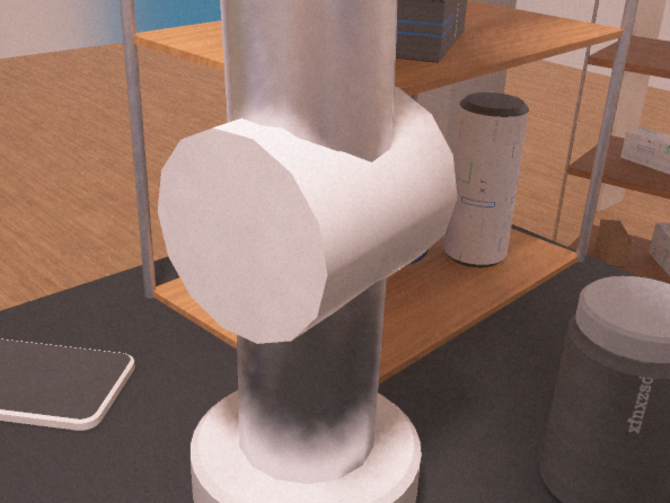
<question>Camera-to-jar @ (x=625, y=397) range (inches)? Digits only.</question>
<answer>15.1</answer>
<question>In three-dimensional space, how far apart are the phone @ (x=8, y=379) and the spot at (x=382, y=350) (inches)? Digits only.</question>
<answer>9.5</answer>
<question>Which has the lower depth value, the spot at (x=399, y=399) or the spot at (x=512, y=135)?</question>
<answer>spot at (x=399, y=399)</answer>
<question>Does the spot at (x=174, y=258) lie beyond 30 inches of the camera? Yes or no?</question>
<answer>no</answer>
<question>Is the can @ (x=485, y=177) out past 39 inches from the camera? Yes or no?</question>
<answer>no</answer>
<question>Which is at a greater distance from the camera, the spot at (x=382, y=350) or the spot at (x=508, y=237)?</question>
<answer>spot at (x=508, y=237)</answer>
